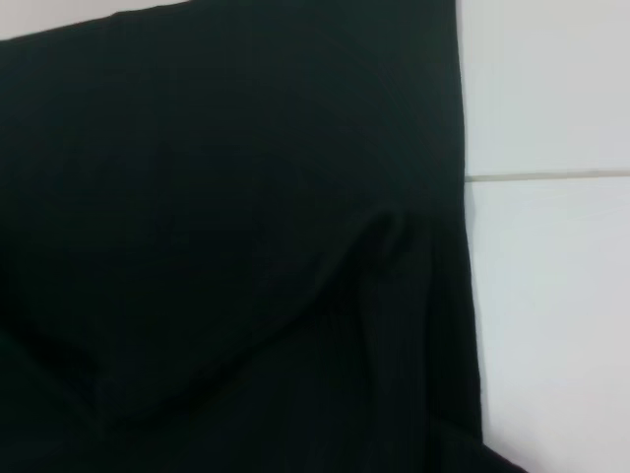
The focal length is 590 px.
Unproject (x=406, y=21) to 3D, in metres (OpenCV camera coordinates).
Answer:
(0.055, -0.140, 0.387)

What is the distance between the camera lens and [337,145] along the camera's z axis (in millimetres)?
340

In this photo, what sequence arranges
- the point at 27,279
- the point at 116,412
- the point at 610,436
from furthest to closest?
the point at 27,279 > the point at 116,412 > the point at 610,436

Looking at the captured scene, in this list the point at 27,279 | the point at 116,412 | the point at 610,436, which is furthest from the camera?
the point at 27,279

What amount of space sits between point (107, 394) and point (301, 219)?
128 millimetres

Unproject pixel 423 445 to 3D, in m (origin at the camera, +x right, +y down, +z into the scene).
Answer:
(0.039, 0.080, 0.231)

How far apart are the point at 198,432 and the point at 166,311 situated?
0.07 meters

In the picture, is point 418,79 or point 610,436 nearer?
point 610,436

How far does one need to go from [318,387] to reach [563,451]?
0.325 feet

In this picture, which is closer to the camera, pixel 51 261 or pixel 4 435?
pixel 4 435

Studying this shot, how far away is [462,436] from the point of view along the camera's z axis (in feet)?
0.76

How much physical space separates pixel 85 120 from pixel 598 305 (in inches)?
13.34

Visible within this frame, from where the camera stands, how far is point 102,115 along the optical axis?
411 millimetres

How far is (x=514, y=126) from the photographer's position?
1.045 feet

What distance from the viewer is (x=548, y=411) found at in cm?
23.3

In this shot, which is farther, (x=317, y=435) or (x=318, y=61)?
(x=318, y=61)

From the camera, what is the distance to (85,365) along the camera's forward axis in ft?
0.98

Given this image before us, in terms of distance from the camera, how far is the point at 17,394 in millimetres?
299

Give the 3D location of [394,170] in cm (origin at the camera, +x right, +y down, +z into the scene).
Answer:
(3.9, -3.6, 31.7)

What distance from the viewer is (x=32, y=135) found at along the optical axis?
41.9cm

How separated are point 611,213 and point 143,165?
265 millimetres

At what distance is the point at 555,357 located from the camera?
24.4cm

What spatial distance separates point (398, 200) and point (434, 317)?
0.224 feet
